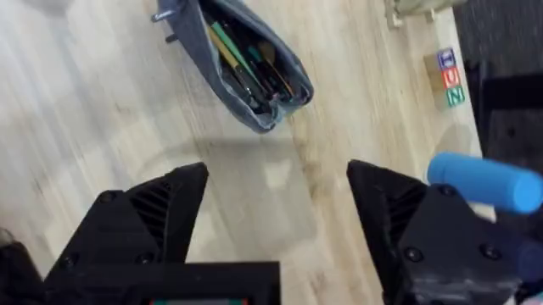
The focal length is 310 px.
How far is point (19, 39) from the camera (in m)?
0.37
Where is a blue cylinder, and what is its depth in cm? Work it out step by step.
Pixel: (484, 181)
Endpoints: (480, 203), (492, 159)
Size in the image = sqrt((492 - 480)^2 + (203 - 159)^2) = 46 px
Real size: about 6.4 cm
Distance from the camera = focal length * real size / size in the image = 310 * 6.4 / 46 = 43.1 cm
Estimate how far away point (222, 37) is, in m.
0.39
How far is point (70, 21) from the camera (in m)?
0.38
